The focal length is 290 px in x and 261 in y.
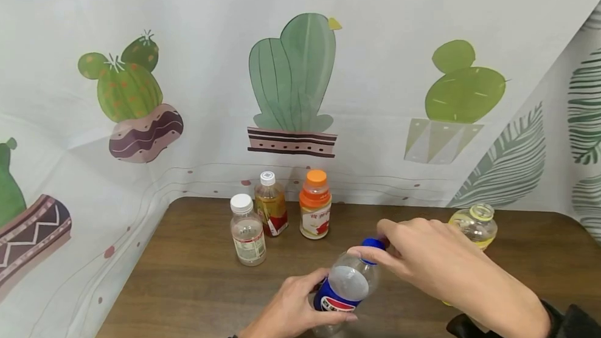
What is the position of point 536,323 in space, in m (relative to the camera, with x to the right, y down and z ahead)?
(0.187, 0.137, 0.254)

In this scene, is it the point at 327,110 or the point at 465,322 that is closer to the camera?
the point at 465,322

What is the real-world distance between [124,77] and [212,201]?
42.7cm

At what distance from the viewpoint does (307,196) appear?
23.77 inches

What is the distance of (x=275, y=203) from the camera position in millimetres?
616

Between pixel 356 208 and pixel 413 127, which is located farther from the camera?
pixel 356 208

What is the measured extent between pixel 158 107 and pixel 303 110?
0.946ft

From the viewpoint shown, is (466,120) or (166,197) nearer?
(466,120)

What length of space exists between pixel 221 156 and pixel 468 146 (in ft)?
1.695

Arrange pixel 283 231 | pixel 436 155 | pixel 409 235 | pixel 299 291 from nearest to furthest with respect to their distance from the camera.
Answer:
pixel 409 235 → pixel 299 291 → pixel 436 155 → pixel 283 231

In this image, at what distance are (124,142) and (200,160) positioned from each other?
182 mm

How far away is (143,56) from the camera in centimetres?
46.3

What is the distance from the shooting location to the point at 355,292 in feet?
1.326

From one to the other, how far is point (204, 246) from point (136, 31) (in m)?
0.497

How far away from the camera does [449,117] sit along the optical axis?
560 millimetres

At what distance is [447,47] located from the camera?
473 mm

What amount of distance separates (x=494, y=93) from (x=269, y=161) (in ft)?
1.446

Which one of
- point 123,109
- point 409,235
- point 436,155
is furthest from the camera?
point 436,155

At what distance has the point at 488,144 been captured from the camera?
60.5 cm

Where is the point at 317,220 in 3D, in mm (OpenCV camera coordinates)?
(34, 122, 629)

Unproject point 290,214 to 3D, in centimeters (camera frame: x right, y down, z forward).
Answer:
(-2.6, 12.8, 73.9)

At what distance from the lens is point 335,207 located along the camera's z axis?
0.762 metres

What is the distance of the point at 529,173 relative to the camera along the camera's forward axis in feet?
2.180
